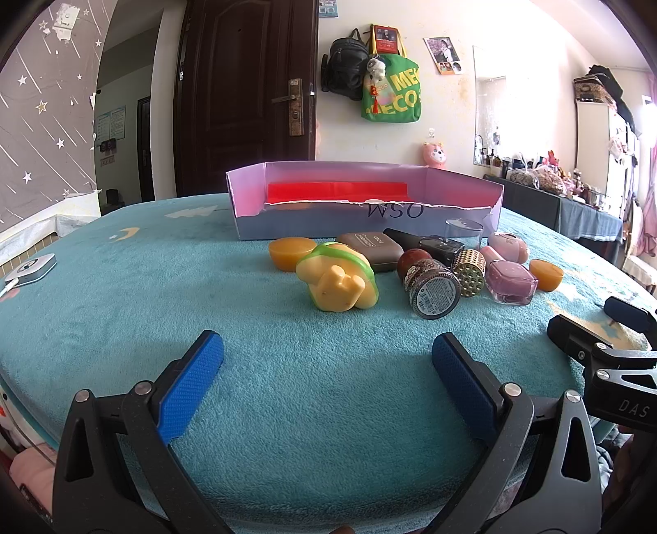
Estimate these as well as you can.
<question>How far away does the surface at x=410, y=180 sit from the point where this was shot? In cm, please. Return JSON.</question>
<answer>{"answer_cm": 44.7}</answer>
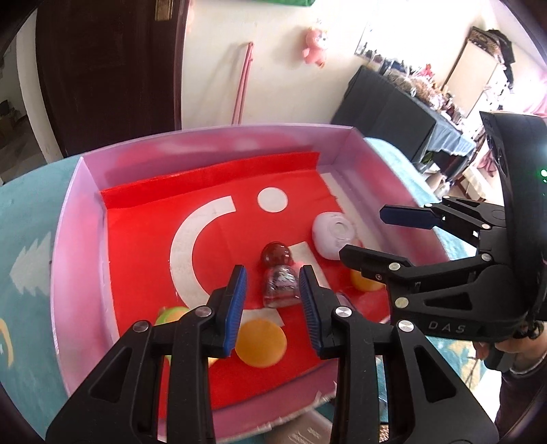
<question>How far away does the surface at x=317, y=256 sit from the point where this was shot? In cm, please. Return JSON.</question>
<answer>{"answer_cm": 20.0}</answer>
